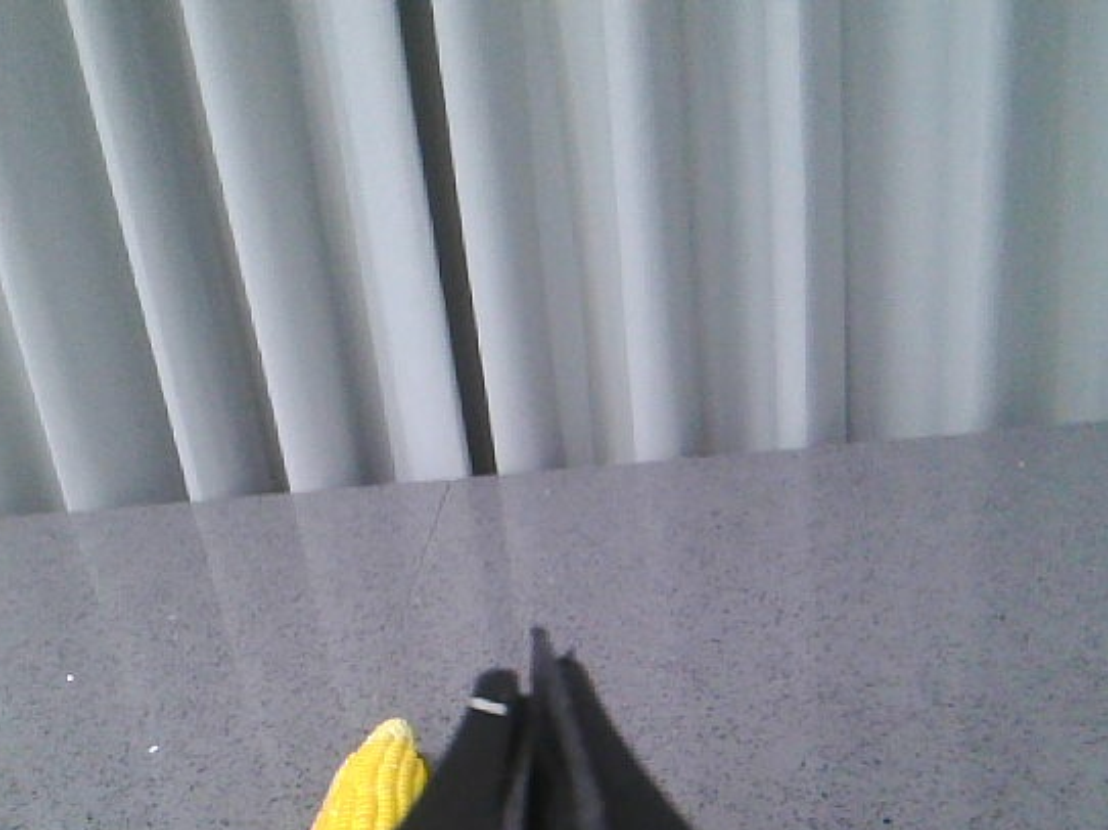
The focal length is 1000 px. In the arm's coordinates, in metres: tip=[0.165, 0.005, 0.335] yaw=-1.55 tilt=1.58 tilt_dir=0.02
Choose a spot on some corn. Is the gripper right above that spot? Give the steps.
Corn: at (354, 828)
Going straight down, the gripper lands: below the image
Offset right in the image ≈ -0.095 m
Offset up in the image ≈ 0.209 m
Image right, in the arm's axes = (cos(yaw), sin(yaw)) = (cos(-1.55), sin(-1.55)) = (0.021, -1.000)
Image up, in the arm's axes = (-sin(yaw), cos(yaw)) = (1.000, 0.021)
Move = offset right × image right + offset up × image up = -0.095 × (0.021, -1.000) + 0.209 × (1.000, 0.021) = (0.207, 0.099) m
Target = tip + move = (0.165, 0.005) + (0.207, 0.099) = (0.372, 0.104) m
Length of the move = √(0.207² + 0.099²) = 0.229 m
Lined up (within 0.02 m)? 0.229 ≥ 0.02, so no
